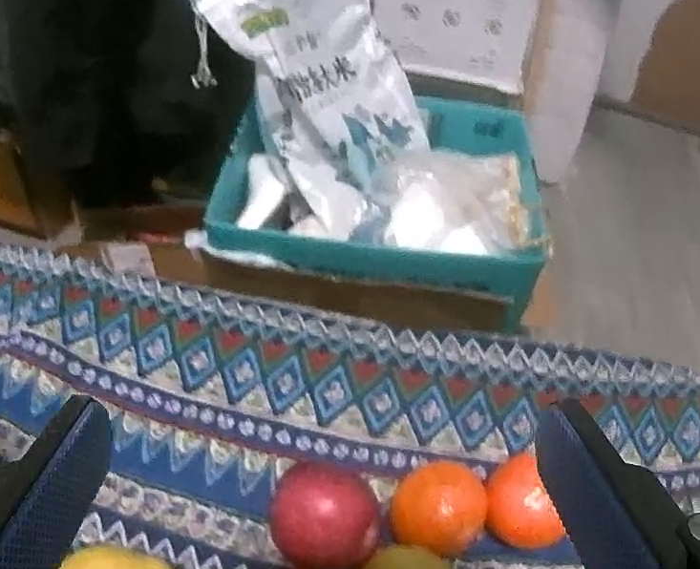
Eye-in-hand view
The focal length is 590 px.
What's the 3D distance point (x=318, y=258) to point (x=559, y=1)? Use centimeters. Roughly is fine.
73
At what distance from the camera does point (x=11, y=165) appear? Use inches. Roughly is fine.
35
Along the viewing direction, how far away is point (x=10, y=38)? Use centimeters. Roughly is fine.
56
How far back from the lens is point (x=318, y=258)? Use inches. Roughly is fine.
23
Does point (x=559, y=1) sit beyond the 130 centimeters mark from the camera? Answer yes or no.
no
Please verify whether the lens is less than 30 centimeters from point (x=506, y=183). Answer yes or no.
no
